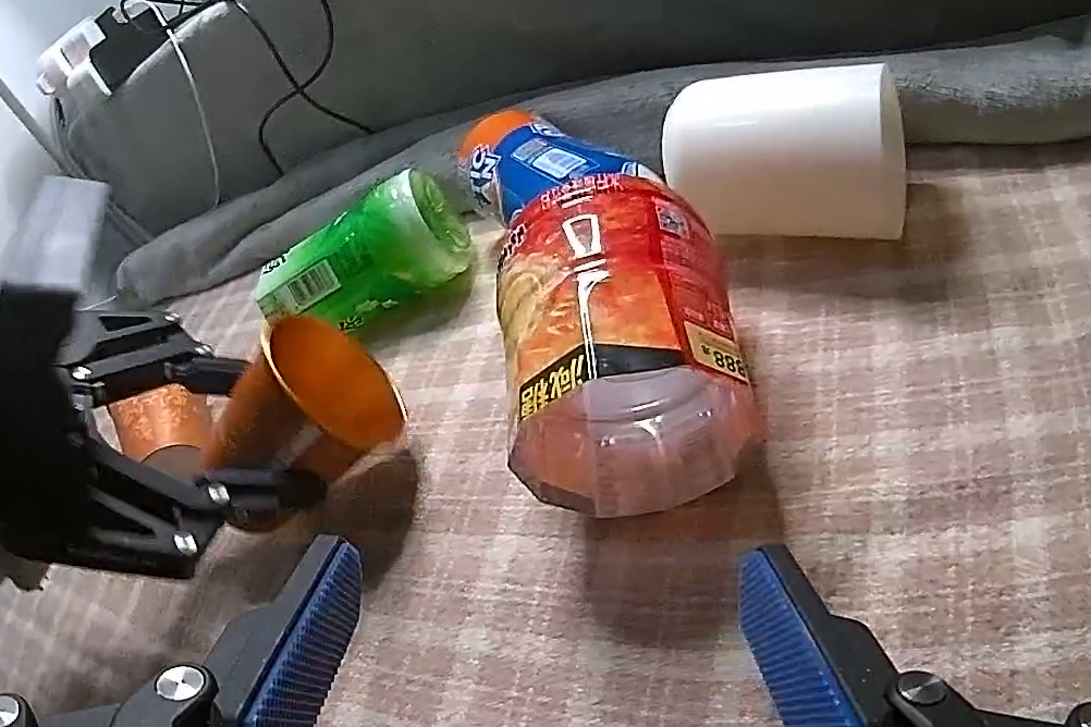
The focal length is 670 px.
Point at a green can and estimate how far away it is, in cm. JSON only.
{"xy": [404, 243], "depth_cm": 34.3}
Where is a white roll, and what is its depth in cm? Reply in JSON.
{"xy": [797, 150], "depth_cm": 23.8}
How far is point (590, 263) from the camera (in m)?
0.209
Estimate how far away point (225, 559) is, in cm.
32.2
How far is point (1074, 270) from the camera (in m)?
0.210
